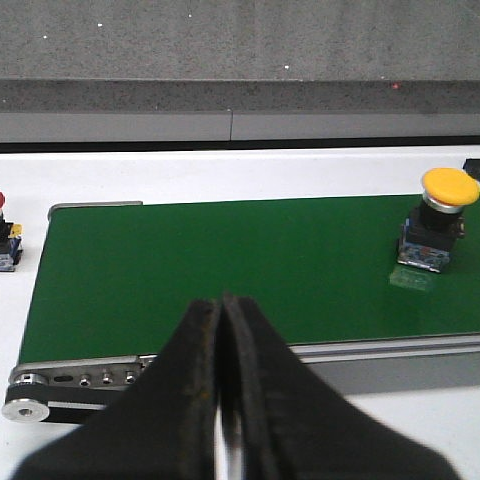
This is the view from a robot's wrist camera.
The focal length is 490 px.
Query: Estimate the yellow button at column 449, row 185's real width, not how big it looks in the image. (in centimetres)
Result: 4 centimetres
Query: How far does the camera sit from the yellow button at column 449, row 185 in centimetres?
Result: 35 centimetres
